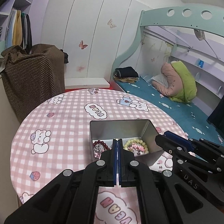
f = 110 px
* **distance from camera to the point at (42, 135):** 23.7 centimetres
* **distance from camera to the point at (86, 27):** 108.9 centimetres
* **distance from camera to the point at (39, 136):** 23.2 centimetres
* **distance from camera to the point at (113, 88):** 159.9 centimetres
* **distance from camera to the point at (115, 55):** 148.1 centimetres
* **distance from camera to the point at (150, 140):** 24.4 centimetres
